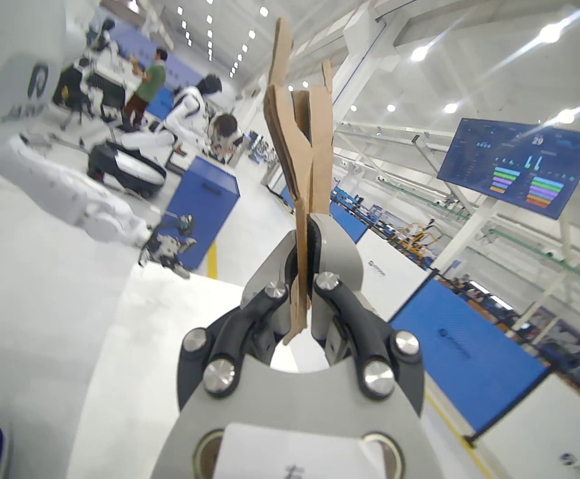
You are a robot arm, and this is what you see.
lens-to-folded carton at (296, 149) distance	0.10 metres.
lens-to-pixel (205, 41) distance	6.29 metres.
lens-to-pixel (212, 233) distance	1.80 metres.
lens-to-pixel (476, 222) distance	3.43 metres.
lens-to-pixel (199, 54) distance	6.42 metres.
lens-to-pixel (114, 332) distance	0.52 metres.
nearer of pixel (456, 250) and pixel (178, 278)	Pixel (178, 278).
